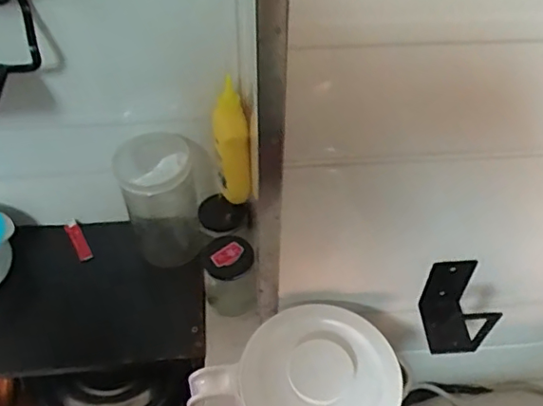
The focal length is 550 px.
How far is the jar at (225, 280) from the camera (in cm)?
72.2
